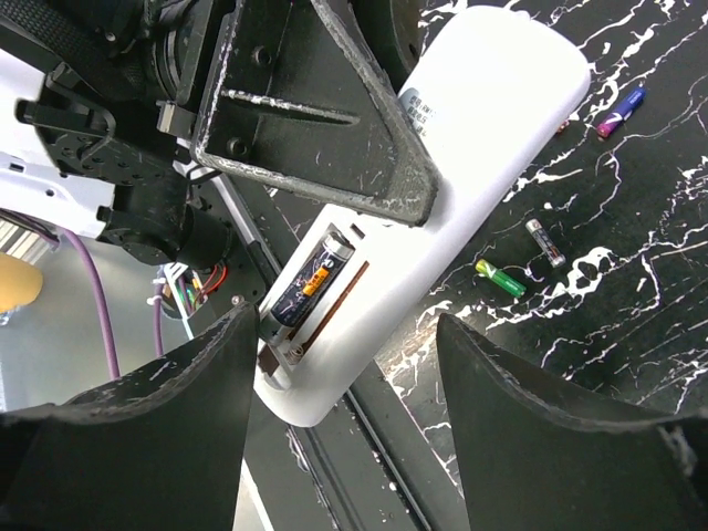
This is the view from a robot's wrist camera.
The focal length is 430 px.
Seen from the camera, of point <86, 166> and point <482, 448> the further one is point <86, 166>.
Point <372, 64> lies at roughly one hundred nineteen millimetres from the camera.
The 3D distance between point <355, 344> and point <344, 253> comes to twenty-seven millimetres.
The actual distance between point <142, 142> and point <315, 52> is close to one hundred fifty-one millimetres.
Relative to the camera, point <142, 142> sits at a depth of two hundred forty millimetres.
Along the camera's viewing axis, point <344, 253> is one hundred thirty millimetres out.
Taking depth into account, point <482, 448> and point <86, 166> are two hundred sixty-eight millimetres apart.
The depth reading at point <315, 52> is one hundred thirty-four millimetres.
